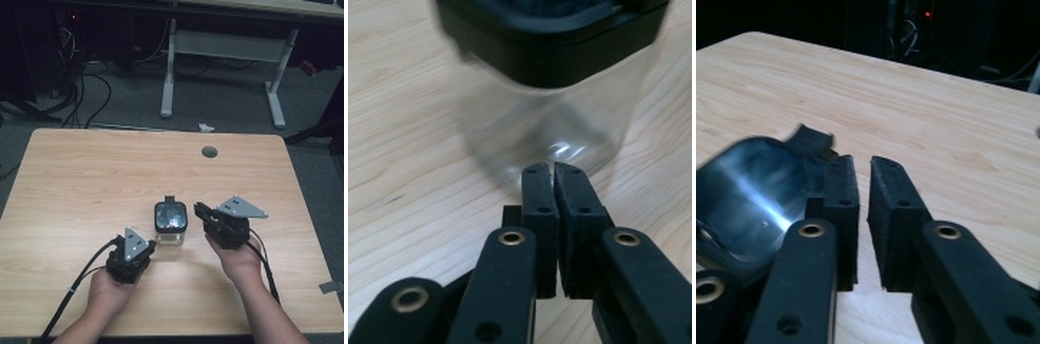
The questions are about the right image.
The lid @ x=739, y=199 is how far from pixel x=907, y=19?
Somewhere around 66.6 in.
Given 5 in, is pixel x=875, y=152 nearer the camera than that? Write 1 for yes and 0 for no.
0
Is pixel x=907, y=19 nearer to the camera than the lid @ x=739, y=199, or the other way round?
I'd say the lid @ x=739, y=199.
